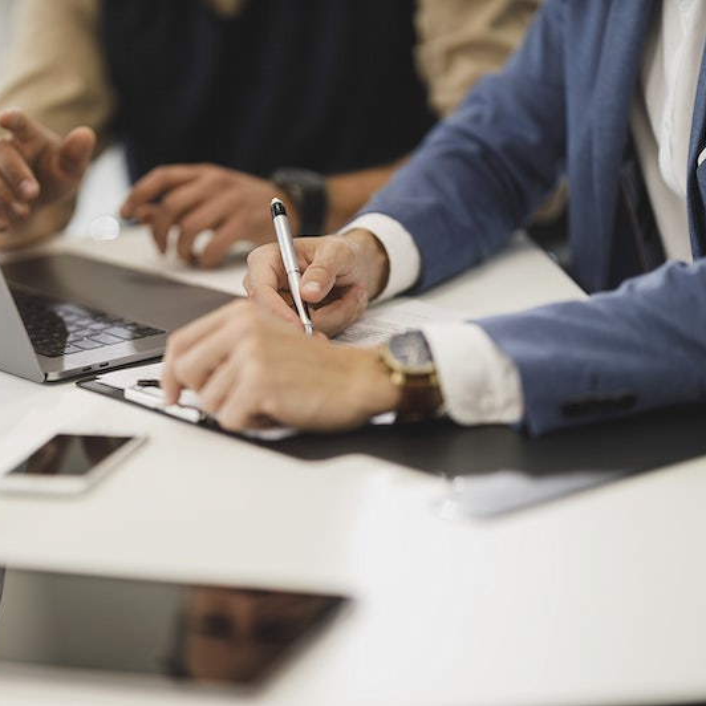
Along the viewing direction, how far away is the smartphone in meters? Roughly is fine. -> 1.1
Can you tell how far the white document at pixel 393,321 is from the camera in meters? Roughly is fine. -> 1.4
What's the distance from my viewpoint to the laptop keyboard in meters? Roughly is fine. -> 1.4
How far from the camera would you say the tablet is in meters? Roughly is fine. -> 0.9
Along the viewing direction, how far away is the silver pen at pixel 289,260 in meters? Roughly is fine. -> 1.3
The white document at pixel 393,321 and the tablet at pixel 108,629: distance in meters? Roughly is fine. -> 0.5
